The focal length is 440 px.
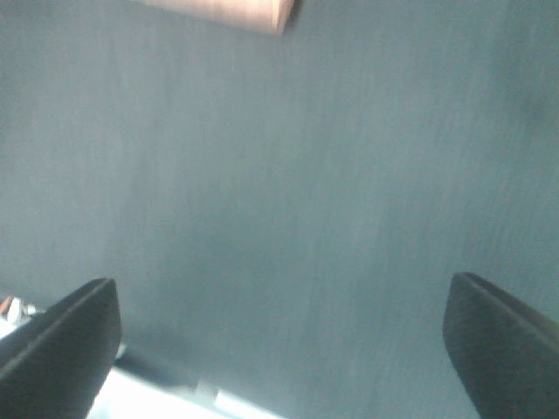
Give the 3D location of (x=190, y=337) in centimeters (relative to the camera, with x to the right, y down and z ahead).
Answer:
(-8.1, 13.0, 39.9)

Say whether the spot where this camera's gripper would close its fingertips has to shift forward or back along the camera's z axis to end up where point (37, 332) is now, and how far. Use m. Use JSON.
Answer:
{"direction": "back", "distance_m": 0.033}

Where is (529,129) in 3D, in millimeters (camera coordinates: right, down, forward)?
(210, -55, 372)

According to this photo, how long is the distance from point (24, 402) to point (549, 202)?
39.3 cm

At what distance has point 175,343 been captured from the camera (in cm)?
40.1

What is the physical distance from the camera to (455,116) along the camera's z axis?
38.2 centimetres

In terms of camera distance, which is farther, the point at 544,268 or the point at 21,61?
the point at 21,61

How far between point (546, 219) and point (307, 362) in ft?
0.763

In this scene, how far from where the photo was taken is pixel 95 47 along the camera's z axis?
439 mm

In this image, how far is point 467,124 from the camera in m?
0.380

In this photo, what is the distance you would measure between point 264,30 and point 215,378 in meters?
0.322

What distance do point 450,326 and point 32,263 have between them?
42.4cm

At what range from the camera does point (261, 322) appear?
0.391 m

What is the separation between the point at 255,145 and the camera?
0.406 meters

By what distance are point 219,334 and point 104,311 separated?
11.92 inches

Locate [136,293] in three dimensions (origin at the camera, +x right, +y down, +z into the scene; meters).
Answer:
(-0.134, 0.093, 0.411)

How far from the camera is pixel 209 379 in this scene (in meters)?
0.393

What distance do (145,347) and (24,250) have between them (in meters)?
0.155

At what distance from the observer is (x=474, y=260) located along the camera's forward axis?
14.51 inches

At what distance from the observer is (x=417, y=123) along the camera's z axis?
38.6 cm

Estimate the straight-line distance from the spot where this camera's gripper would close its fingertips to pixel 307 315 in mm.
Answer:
277

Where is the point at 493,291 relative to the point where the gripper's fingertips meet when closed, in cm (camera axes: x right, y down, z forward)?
(5.0, -0.8, -1.7)

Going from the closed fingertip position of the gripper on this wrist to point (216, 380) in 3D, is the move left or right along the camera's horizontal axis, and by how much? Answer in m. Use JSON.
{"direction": "left", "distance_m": 0.057}
